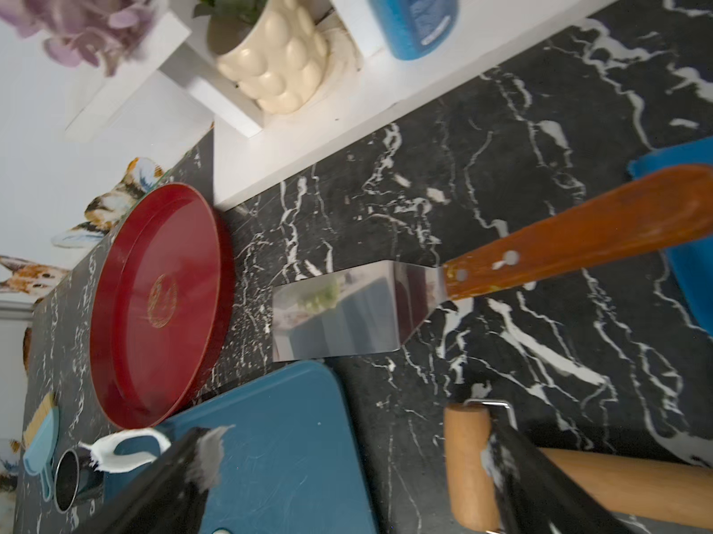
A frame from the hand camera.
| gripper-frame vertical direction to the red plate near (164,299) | Down |
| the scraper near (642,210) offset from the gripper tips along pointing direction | 4.4 centimeters |
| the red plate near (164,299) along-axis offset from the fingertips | 30.0 centimeters |
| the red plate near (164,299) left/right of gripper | Left |
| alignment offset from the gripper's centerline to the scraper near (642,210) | 10.4 centimeters right and 5.8 centimeters up |
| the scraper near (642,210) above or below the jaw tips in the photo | Above |
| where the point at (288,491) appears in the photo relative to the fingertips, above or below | Below |
